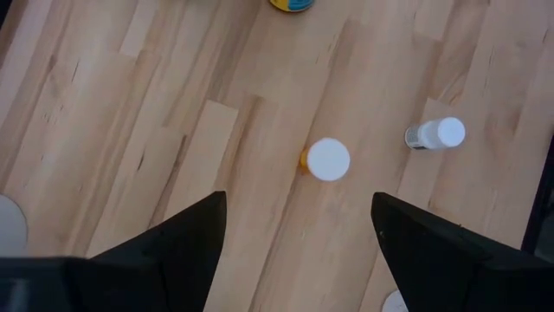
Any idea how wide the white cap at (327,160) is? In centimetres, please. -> 4.5 cm
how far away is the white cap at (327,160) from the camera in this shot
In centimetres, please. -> 29.3 cm
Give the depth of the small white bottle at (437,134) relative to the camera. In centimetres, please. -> 31.2 cm
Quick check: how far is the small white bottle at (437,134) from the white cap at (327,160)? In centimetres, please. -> 13.2 cm
